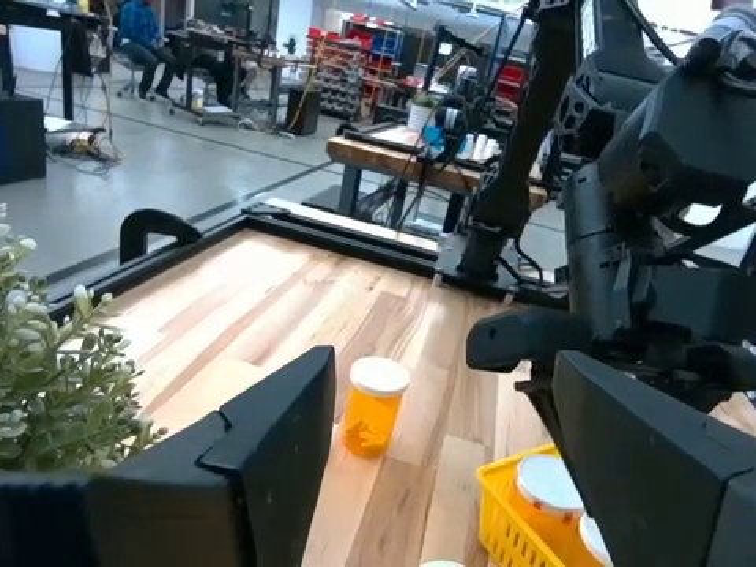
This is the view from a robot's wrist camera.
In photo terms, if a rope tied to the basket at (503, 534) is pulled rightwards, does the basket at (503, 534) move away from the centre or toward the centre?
Away from the centre
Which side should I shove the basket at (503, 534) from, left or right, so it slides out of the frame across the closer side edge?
Left
